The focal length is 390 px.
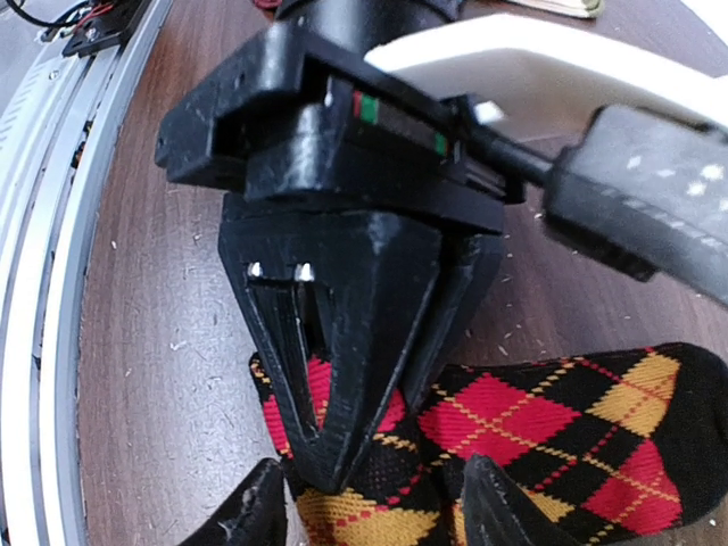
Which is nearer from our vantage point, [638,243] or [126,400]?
[638,243]

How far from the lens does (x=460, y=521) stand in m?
0.100

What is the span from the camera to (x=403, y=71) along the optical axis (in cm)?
6.9

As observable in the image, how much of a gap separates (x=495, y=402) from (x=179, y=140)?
123 mm

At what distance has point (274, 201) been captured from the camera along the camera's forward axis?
0.066m

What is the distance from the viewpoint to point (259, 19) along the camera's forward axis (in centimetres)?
23.8

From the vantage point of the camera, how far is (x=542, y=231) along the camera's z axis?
0.542ft

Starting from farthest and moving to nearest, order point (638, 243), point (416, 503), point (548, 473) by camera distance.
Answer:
point (548, 473), point (416, 503), point (638, 243)

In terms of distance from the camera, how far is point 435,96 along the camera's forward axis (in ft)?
0.254

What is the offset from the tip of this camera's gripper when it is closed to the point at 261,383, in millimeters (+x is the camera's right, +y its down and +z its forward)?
(-35, -19, 22)

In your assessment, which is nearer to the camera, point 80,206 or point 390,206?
point 390,206

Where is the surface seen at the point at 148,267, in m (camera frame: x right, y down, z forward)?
(-0.097, -0.001, 0.152)

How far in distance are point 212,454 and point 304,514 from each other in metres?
0.046

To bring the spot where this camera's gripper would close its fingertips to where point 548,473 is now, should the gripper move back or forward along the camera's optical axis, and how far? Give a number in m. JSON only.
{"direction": "forward", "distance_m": 0.018}

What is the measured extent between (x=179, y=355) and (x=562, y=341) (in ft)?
0.504

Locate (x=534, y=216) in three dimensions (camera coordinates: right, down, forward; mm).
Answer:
(77, -25, 168)

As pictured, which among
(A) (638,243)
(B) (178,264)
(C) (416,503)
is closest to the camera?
(A) (638,243)

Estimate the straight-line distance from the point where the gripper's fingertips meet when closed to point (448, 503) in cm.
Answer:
3.2

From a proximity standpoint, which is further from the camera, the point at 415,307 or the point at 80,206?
the point at 80,206

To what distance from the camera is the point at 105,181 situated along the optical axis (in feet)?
0.566

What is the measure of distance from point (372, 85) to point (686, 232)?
5.6 centimetres

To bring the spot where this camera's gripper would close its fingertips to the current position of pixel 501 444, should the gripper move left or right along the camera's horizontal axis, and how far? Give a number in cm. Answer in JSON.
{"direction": "right", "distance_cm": 4.3}

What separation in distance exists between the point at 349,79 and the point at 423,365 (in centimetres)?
7.0

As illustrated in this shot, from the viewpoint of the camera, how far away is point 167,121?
3.28 inches

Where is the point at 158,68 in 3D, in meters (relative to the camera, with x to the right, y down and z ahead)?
(-0.145, -0.139, 0.215)

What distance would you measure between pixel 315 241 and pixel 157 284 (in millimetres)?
106

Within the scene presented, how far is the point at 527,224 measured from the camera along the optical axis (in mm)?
166
